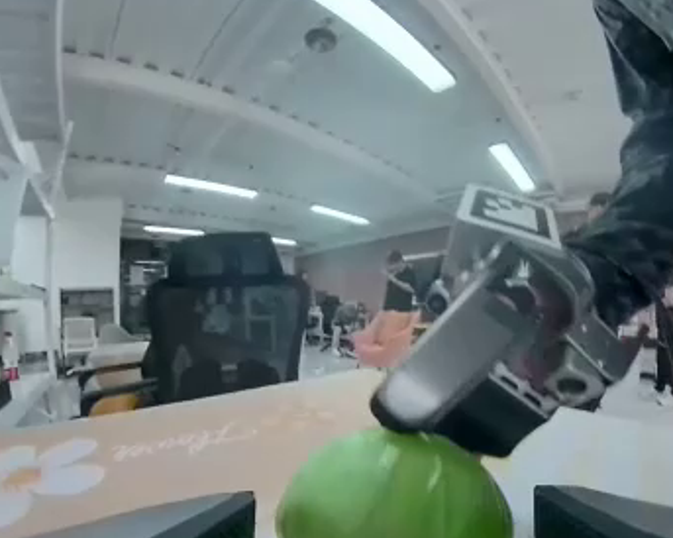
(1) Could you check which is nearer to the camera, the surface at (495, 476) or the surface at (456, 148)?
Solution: The surface at (495, 476)
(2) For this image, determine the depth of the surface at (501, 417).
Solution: About 12.9 cm
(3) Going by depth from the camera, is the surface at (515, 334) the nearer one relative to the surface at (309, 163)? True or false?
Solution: True
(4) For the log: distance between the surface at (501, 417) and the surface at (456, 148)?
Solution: About 365.1 cm
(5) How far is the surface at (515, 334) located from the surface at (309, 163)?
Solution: About 396.1 cm
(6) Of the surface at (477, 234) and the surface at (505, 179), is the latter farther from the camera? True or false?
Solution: True
